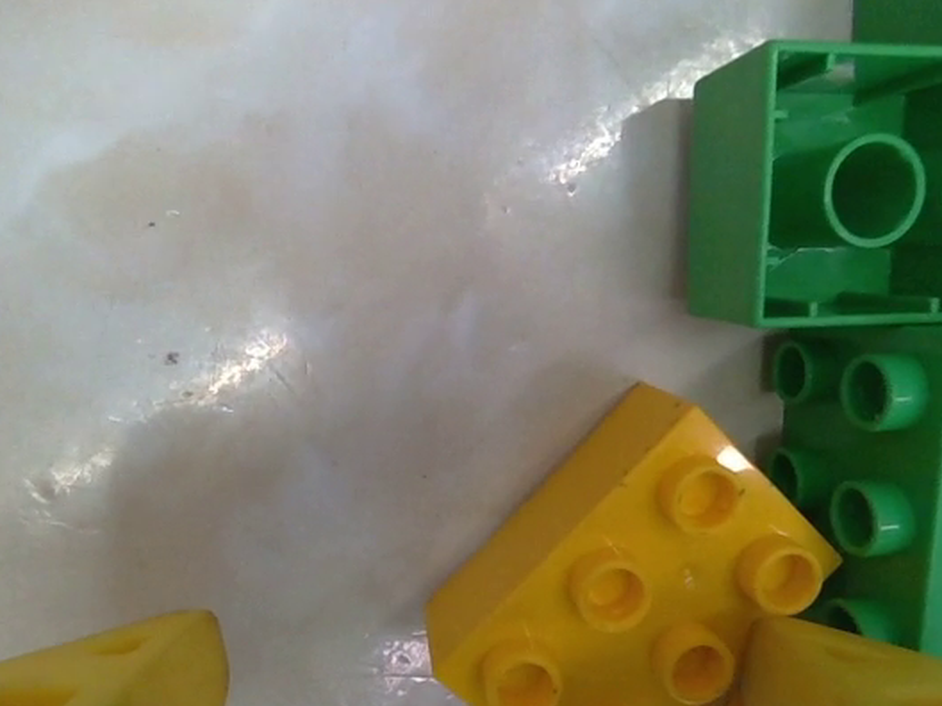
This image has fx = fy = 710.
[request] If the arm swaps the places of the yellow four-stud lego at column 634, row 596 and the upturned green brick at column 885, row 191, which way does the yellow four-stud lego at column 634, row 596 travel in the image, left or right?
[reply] right
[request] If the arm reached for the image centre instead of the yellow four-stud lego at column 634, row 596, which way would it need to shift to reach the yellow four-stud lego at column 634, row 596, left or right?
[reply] right
